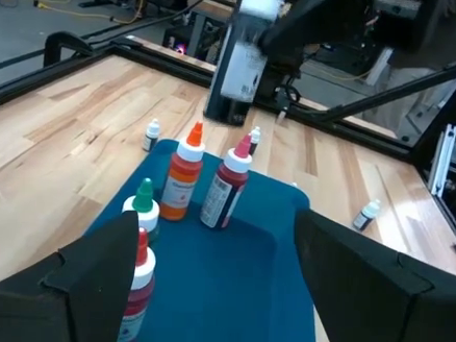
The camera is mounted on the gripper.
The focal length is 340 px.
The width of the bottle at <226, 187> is 3.4 centimetres.
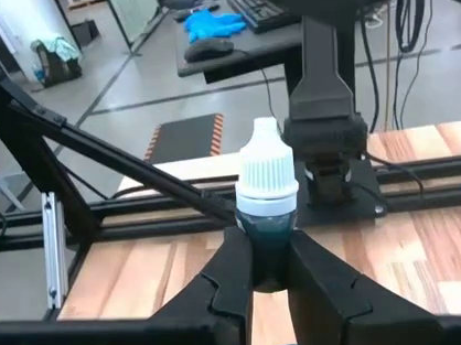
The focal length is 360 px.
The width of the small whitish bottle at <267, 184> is 1.6 centimetres.
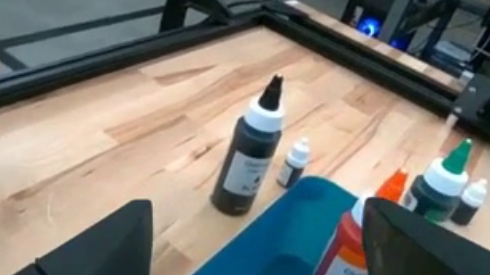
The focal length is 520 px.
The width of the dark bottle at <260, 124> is 3.3 centimetres.
